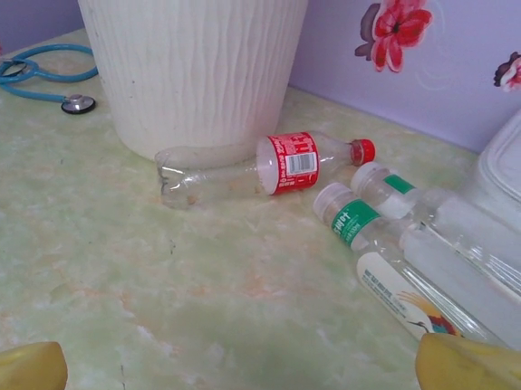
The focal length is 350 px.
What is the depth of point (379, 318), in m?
0.301
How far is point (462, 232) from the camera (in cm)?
30.2
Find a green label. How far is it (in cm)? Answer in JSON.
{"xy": [356, 214], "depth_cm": 31.7}
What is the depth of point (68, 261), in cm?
32.0
